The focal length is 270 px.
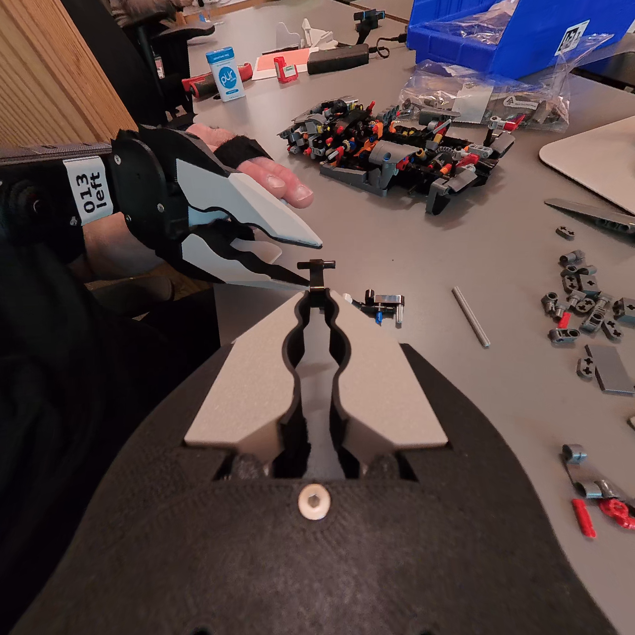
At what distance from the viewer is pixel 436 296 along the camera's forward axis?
0.225 metres

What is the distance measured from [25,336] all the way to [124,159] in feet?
0.448

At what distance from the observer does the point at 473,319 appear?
204mm

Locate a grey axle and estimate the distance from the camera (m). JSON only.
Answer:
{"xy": [470, 316], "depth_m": 0.206}

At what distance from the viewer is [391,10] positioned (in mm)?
799

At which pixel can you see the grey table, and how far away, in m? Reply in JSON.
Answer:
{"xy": [395, 247], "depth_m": 0.263}

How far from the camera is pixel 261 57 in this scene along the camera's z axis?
661 millimetres

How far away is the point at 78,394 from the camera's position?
197 mm

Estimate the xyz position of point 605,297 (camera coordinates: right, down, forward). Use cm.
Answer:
(21.2, -1.5, 19.6)

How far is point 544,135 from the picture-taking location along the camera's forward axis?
33.1 centimetres

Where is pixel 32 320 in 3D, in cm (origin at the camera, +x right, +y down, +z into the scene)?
(-19.9, 0.2, 18.6)

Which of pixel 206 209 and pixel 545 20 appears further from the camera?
pixel 545 20

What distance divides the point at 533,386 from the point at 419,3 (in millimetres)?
641

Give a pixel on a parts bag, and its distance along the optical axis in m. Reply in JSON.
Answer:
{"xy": [481, 96], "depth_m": 0.349}

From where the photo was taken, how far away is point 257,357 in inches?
3.44

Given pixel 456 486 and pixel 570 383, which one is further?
pixel 570 383

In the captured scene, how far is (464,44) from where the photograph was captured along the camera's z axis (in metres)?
0.396

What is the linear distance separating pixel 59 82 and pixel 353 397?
612 millimetres

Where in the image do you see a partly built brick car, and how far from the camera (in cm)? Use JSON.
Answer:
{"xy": [395, 151], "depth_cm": 27.2}

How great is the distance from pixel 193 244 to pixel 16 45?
46.2cm

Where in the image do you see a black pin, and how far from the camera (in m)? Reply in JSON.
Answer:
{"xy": [316, 264], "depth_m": 0.161}

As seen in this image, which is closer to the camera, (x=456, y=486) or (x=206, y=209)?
(x=456, y=486)

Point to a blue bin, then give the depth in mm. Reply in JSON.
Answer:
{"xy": [515, 34], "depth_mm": 357}
